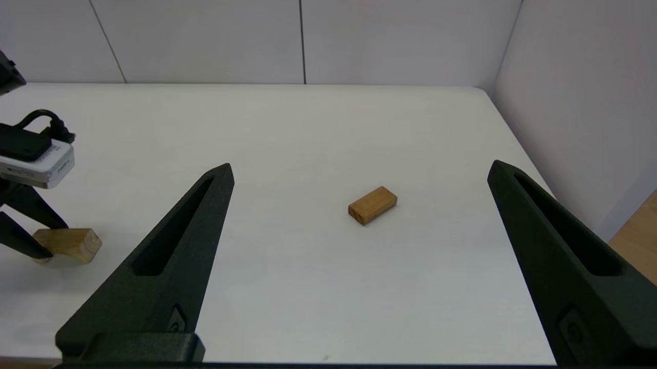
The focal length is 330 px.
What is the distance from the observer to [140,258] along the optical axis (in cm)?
8.0

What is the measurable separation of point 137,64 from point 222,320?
64.6 cm

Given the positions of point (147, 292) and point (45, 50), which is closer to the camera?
point (147, 292)

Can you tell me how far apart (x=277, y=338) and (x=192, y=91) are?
0.60 m

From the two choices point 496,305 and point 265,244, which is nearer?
point 496,305

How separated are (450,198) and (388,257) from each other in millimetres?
141

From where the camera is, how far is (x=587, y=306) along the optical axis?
73 mm

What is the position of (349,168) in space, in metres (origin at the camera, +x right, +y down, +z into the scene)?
(0.032, -0.028, 0.516)

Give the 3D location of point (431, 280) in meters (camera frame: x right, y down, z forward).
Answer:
(0.113, 0.104, 0.365)

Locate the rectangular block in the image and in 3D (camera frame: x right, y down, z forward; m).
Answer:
[372, 205], at (0.056, 0.024, 0.432)

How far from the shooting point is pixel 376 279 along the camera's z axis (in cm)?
36.7

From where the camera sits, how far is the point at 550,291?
0.09 meters

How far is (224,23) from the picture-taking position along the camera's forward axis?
656 millimetres

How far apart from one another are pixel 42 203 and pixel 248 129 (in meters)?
0.32

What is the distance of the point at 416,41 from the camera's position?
668mm

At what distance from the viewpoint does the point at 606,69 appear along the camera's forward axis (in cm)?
41.7

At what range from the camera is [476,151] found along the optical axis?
1.799 feet

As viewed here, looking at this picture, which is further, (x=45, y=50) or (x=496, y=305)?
(x=45, y=50)
